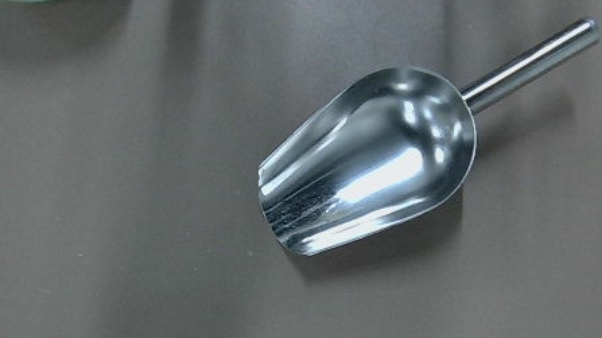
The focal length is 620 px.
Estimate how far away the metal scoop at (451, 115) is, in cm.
39.3
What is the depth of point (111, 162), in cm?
43.1
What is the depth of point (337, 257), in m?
0.421
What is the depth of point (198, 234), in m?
0.424
